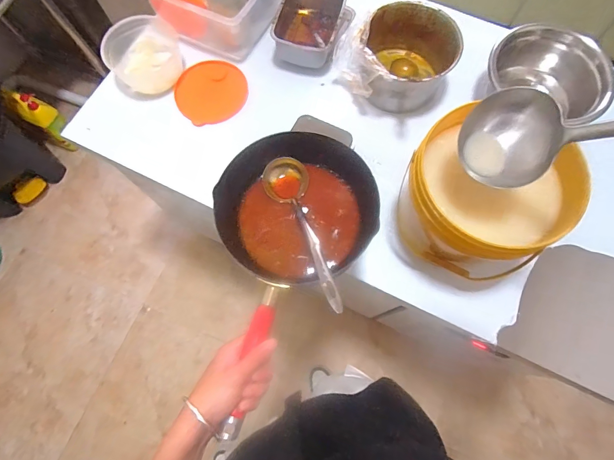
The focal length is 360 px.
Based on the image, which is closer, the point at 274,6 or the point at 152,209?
the point at 274,6

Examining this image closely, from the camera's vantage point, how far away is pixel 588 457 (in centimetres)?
125.2

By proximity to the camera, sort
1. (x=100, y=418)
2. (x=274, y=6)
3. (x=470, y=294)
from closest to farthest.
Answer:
(x=470, y=294), (x=274, y=6), (x=100, y=418)

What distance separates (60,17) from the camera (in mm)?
1348

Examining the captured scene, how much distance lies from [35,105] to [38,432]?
1.214 meters

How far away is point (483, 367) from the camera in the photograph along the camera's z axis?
3.934ft

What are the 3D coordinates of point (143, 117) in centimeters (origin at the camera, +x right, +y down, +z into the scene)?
(-35.3, -24.3, 77.6)

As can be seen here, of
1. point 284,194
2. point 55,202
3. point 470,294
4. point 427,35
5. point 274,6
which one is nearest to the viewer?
point 284,194

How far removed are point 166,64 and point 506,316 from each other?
84.7cm

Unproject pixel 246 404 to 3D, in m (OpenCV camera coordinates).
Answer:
(-0.064, 0.185, 0.382)

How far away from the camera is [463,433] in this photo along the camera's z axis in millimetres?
1194

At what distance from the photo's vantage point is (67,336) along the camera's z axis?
1.387 m

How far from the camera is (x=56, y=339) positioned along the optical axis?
4.529ft

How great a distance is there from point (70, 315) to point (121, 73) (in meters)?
1.052

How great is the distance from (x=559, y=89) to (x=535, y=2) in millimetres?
1218

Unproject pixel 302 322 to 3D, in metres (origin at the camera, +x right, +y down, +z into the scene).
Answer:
(-0.019, 0.365, 1.413)

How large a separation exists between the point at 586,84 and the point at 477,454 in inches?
44.32

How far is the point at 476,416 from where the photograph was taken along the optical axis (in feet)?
3.917

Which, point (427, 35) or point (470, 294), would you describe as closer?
point (470, 294)

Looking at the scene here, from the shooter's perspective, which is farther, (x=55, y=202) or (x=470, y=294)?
(x=55, y=202)

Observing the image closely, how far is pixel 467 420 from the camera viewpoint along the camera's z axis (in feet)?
3.926

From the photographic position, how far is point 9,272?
1.476 m

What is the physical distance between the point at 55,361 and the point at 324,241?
4.527ft
